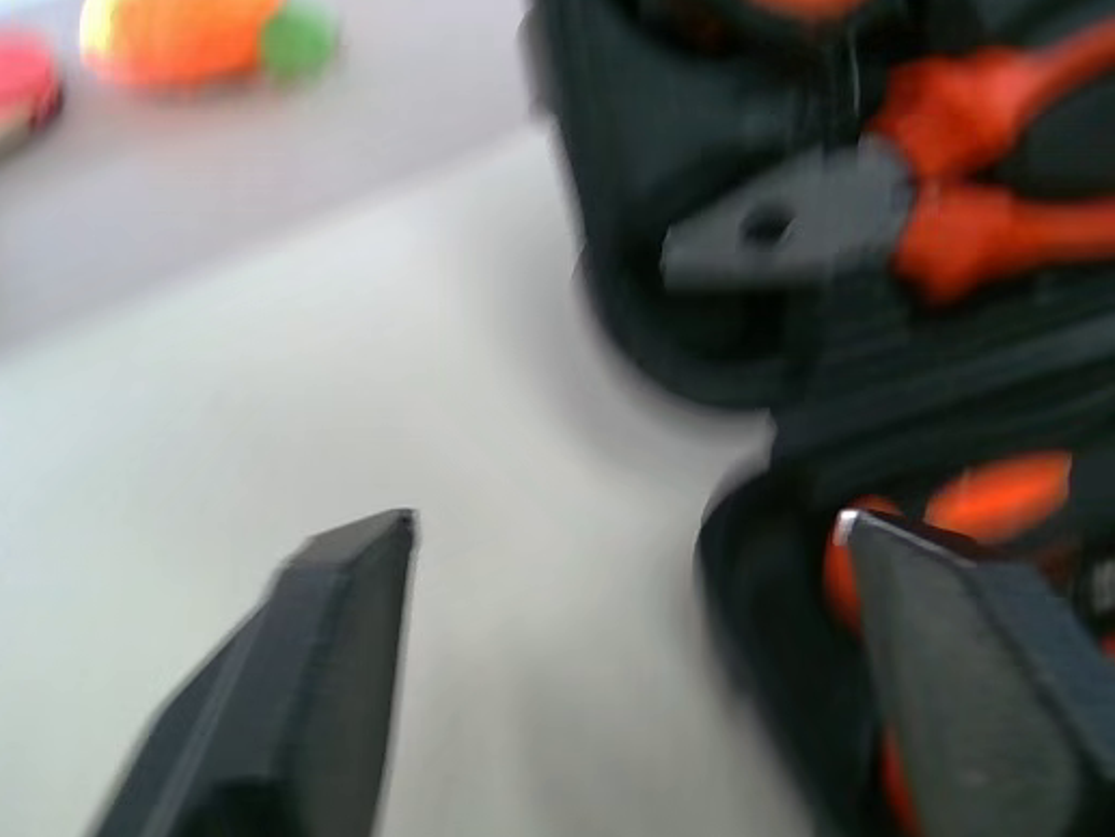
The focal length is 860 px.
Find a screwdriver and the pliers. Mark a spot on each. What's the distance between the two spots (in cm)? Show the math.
Screwdriver: at (1049, 503), depth ~ 15.4 cm
Pliers: at (891, 201), depth ~ 16.3 cm
Gap across the image ~ 6.3 cm
Depth gap = 16.3 - 15.4 = 0.9 cm
Straight-line distance = sqrt(gap across the image**2 + depth gap**2) = sqrt(6.3**2 + 0.9**2) = 6.4 cm
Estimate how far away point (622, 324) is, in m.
0.167
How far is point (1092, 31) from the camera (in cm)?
15.6
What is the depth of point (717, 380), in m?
0.166
